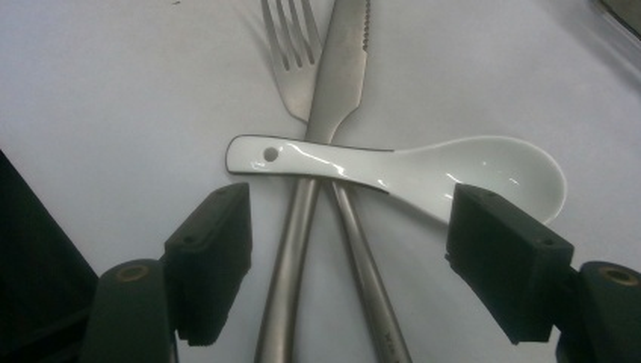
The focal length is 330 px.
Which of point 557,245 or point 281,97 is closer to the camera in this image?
point 557,245

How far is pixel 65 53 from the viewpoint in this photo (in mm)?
147

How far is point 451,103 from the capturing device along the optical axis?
15.4cm

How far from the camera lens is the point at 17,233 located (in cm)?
13.5

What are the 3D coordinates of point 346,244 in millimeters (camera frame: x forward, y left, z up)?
(140, -11, -27)

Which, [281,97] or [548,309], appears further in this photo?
[281,97]

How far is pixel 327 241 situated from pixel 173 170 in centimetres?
7.3

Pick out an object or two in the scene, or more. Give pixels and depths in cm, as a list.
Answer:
- knife (340, 68): 14.3 cm
- white ceramic spoon (422, 171): 13.8 cm

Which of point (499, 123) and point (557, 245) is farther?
point (499, 123)

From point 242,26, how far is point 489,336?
0.578ft

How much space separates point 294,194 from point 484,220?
0.077 meters

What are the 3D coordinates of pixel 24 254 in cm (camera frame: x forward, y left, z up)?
(13.3, 12.0, -3.0)

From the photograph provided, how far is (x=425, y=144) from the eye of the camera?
0.491ft

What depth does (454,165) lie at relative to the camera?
0.139m

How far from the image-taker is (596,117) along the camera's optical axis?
15.6 cm

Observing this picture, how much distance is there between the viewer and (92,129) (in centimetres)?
14.3

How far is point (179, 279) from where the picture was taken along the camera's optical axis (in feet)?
0.219
